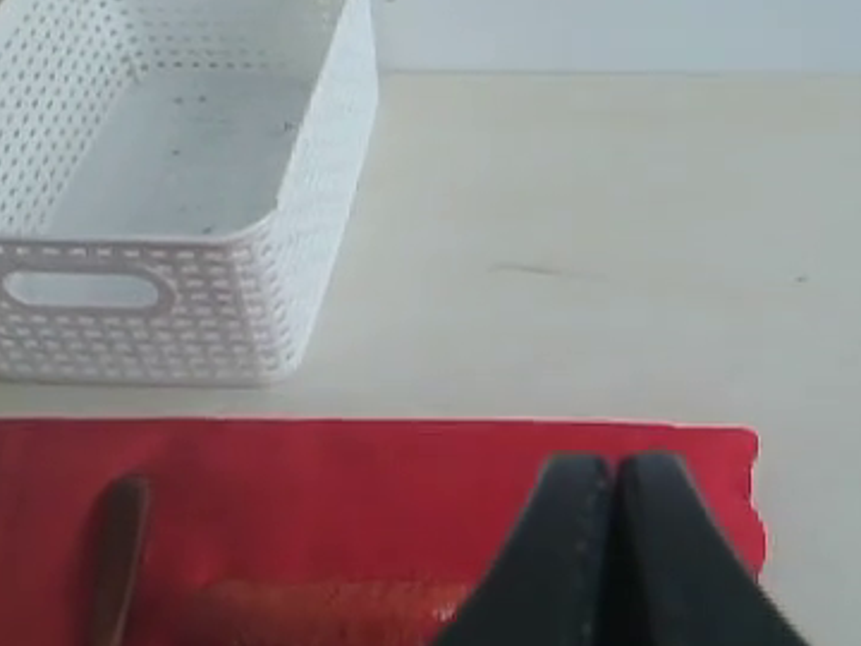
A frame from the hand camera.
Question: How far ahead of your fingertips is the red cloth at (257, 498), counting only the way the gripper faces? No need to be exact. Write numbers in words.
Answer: twenty-five centimetres

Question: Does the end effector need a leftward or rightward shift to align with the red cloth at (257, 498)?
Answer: left

